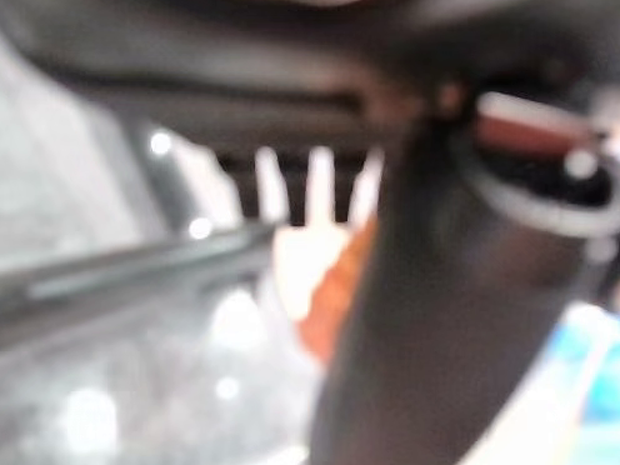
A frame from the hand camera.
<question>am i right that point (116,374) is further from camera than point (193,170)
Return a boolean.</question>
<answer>false</answer>
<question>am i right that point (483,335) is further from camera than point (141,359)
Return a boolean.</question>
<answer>false</answer>
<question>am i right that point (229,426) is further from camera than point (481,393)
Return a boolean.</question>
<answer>true</answer>
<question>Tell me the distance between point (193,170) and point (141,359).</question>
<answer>distance from point (193,170) to point (141,359) is roughly 360 millimeters</answer>
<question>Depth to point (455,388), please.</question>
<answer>From where the picture was taken, point (455,388) is about 65 millimeters away.</answer>
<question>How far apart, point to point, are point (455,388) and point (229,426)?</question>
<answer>Measured point to point, point (455,388) and point (229,426) are 661 millimeters apart.</answer>
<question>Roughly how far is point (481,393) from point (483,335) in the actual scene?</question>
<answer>In the real scene, point (481,393) and point (483,335) are separated by 14 millimeters, point to point.</answer>
